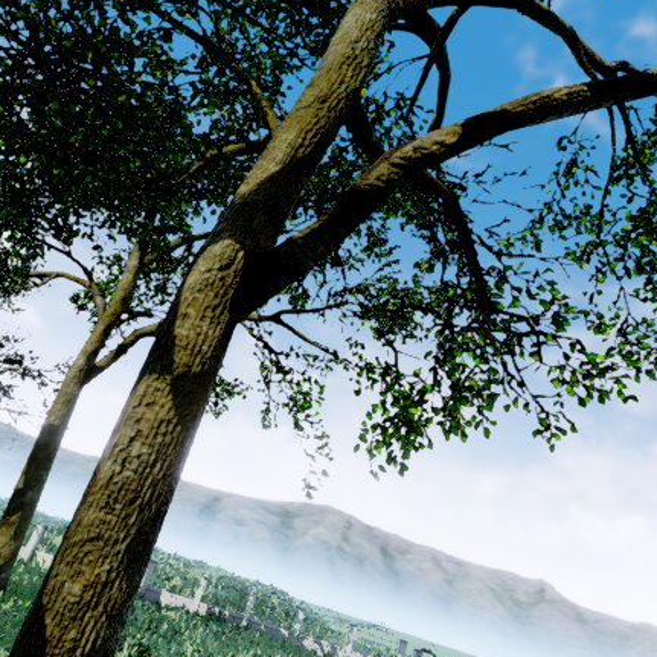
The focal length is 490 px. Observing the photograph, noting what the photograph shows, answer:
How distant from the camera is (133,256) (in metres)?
25.3

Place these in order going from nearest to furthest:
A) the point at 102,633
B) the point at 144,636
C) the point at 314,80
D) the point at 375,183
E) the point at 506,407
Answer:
the point at 102,633
the point at 375,183
the point at 314,80
the point at 506,407
the point at 144,636

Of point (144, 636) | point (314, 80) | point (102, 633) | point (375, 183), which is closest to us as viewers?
point (102, 633)

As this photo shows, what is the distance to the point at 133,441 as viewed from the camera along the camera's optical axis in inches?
181

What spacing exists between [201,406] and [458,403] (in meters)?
6.08

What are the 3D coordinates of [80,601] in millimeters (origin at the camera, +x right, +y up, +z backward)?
(-2106, -2309, -4155)

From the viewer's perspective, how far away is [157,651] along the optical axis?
18256 mm

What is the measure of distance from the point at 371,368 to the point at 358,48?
2061 centimetres

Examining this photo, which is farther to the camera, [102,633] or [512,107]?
[512,107]

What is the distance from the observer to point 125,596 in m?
4.41

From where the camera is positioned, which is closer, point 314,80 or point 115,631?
point 115,631

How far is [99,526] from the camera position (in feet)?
14.2

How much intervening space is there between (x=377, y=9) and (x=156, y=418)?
6399 millimetres

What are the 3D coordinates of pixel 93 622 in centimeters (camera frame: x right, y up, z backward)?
(-201, -252, -421)

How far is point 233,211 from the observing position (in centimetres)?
553

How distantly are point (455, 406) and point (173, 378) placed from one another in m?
6.77

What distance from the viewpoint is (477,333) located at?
8919 mm

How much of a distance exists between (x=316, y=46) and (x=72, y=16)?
739cm

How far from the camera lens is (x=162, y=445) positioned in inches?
183

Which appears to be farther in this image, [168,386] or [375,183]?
[375,183]

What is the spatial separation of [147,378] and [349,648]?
29.8 meters

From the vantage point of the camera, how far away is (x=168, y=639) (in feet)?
64.1

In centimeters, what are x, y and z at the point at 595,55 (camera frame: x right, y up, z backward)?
(668, 684, -1215)
